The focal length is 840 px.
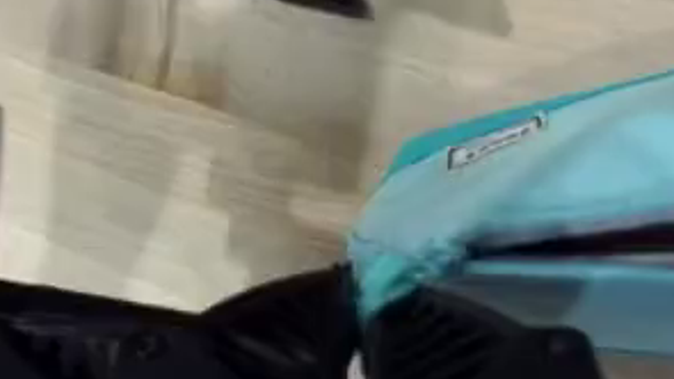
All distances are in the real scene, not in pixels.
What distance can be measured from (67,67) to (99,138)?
4.0 centimetres

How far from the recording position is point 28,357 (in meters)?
0.212

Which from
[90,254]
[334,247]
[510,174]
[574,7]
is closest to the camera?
[510,174]

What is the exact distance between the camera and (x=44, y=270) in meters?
0.429

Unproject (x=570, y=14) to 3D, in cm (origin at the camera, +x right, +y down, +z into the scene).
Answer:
(8.7, -6.5, 31.3)

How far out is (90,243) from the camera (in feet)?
1.363

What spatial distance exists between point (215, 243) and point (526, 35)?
16.6cm

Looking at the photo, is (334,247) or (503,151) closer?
(503,151)

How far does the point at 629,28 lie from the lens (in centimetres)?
30.4

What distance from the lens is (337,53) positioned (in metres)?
0.354

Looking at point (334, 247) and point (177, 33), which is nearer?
point (334, 247)

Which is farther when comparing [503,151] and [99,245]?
[99,245]

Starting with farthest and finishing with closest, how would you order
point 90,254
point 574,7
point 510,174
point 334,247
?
point 90,254 → point 334,247 → point 574,7 → point 510,174

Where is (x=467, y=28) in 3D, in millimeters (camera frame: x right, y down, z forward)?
(51, -63, 330)

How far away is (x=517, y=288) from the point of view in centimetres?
21.6

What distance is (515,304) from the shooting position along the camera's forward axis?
220 millimetres

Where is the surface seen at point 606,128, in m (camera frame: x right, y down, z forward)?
(0.074, -0.017, 0.230)

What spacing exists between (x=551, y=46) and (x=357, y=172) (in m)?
0.094

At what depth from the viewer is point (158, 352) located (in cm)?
14.7

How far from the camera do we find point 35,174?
0.428 m

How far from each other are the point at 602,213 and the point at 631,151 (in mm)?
20

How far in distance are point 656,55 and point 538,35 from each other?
4.4 cm

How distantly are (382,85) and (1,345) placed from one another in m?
0.190
